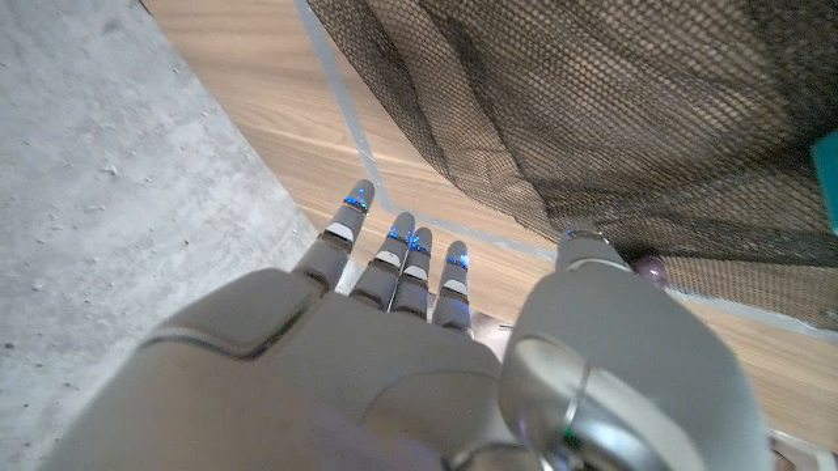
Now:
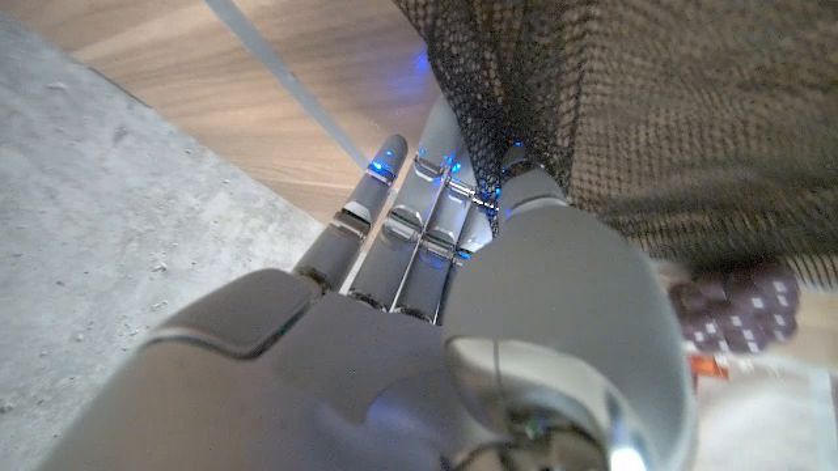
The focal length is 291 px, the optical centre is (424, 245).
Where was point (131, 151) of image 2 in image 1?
[118, 46]
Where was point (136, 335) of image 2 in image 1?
[59, 231]
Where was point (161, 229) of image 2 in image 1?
[123, 132]
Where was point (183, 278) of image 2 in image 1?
[131, 190]
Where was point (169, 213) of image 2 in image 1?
[136, 120]
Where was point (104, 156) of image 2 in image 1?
[88, 39]
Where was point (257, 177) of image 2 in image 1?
[237, 120]
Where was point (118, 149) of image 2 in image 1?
[105, 39]
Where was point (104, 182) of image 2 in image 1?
[78, 63]
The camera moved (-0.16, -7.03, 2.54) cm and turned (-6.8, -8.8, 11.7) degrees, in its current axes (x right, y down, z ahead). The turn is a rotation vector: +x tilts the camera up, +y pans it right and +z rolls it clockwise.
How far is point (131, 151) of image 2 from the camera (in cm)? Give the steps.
Match in image 1: (118, 46)
Lens distortion: small, but non-square pixels can throw off triangulation
Depth by eye ≈ 28.9 cm
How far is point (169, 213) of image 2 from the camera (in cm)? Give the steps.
Match in image 1: (136, 120)
Lens distortion: small, but non-square pixels can throw off triangulation
Depth by eye ≈ 32.2 cm
